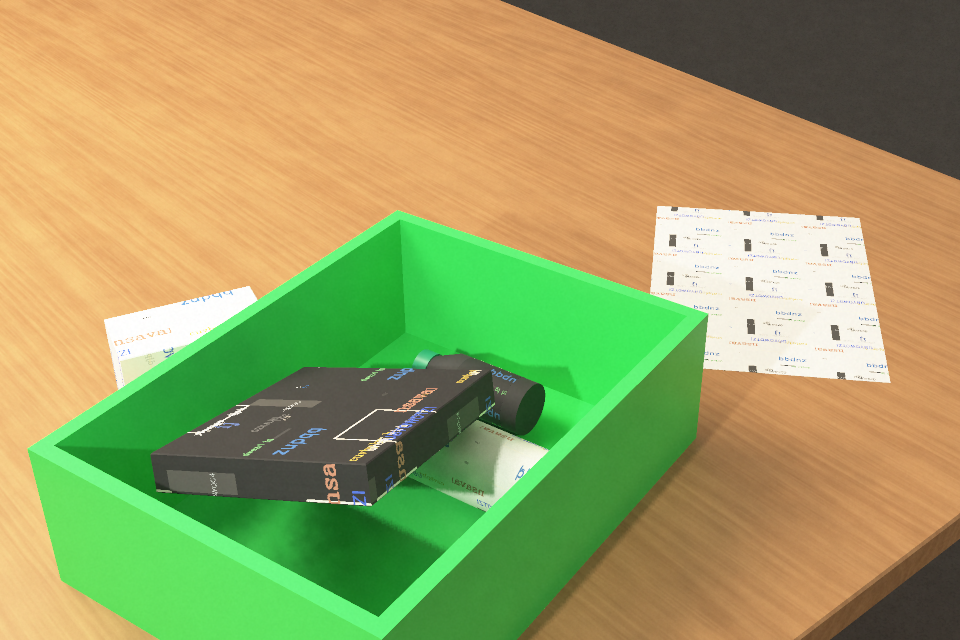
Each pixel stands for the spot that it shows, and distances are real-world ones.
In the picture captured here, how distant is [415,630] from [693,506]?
0.313 meters

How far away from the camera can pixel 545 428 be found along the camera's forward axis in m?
1.068

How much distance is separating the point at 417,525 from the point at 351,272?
234mm

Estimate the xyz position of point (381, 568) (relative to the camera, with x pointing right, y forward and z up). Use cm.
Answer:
(-7.0, 93.4, -17.8)

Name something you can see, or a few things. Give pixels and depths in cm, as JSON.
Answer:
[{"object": "box", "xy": [326, 435], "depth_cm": 85.6}]

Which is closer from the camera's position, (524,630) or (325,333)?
(524,630)

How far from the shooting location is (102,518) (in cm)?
85.0

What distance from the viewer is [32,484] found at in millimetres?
1021

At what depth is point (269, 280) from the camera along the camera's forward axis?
1275 millimetres

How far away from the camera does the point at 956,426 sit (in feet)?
3.507

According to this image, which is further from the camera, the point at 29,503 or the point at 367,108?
the point at 367,108

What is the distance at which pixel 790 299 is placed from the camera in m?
1.234

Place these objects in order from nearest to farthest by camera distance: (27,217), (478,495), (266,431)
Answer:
(266,431)
(478,495)
(27,217)

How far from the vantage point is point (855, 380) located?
1124 mm

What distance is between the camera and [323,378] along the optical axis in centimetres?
99.2

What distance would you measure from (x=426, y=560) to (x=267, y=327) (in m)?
0.225

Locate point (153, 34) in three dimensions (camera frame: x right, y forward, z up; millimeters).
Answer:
(-460, 1838, 402)

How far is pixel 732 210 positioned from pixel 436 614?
74.0 cm
